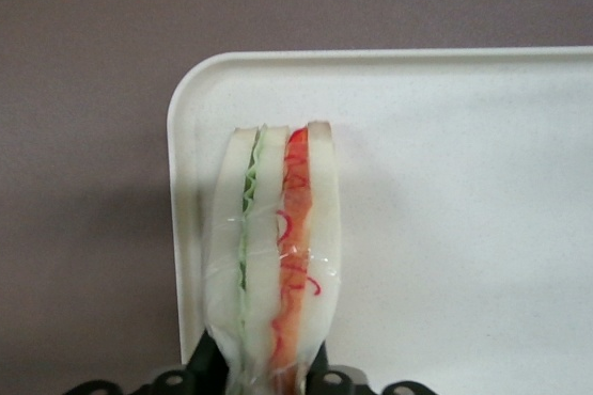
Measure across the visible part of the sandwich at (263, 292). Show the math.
Physical size ≈ 4.6 cm
Opposite edges: (204, 291), (338, 294)
Size in the image = √((338 − 204)² + (294 − 291)²) = 134 px
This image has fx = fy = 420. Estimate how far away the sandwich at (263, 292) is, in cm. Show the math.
Depth = focal length × physical size / size in the image = 420 × 4.6 / 134 = 14.4 cm
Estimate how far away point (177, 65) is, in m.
0.202
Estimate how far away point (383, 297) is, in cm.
21.4
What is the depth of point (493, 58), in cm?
19.2
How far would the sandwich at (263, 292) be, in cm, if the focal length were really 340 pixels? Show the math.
Depth = focal length × physical size / size in the image = 340 × 4.6 / 134 = 11.7 cm
